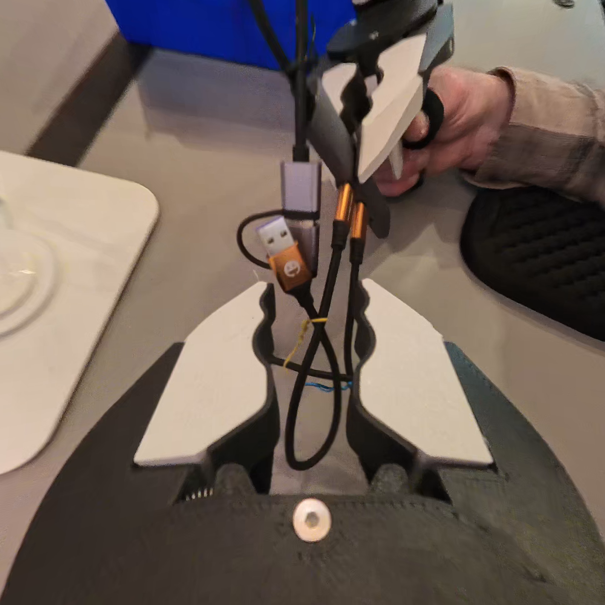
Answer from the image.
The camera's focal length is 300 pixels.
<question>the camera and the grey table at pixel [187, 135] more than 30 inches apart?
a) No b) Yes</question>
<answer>a</answer>
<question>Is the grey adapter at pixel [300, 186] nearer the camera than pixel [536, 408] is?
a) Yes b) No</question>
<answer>a</answer>
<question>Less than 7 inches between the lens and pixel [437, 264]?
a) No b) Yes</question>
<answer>a</answer>
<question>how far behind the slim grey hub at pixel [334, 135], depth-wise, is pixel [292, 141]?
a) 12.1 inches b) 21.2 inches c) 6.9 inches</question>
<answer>c</answer>
